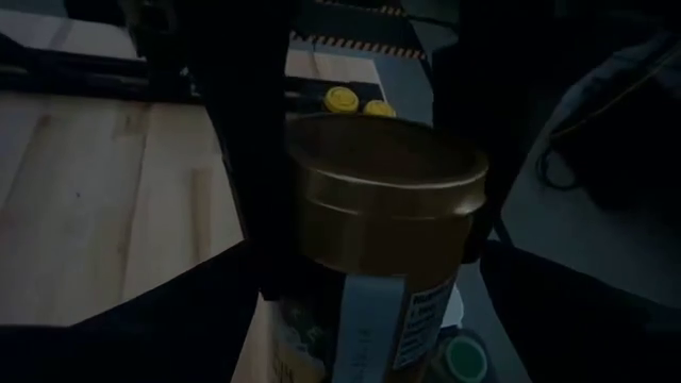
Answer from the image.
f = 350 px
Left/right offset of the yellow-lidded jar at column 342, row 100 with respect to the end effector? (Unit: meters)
Left 0.012 meters.
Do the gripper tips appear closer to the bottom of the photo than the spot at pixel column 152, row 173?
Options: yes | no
yes
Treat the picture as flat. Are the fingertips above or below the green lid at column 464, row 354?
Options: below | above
above
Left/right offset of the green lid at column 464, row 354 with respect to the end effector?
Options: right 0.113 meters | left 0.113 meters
right 0.113 meters
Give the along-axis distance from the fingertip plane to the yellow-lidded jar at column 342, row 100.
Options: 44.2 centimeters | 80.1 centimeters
44.2 centimeters
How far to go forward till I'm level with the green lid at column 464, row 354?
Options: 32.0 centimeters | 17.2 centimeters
17.2 centimeters
